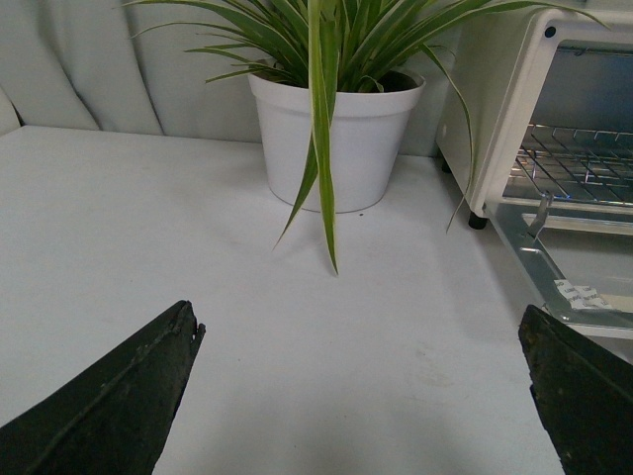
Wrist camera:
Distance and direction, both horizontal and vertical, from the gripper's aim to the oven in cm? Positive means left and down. -14.5, -3.0
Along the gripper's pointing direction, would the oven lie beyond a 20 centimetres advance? yes
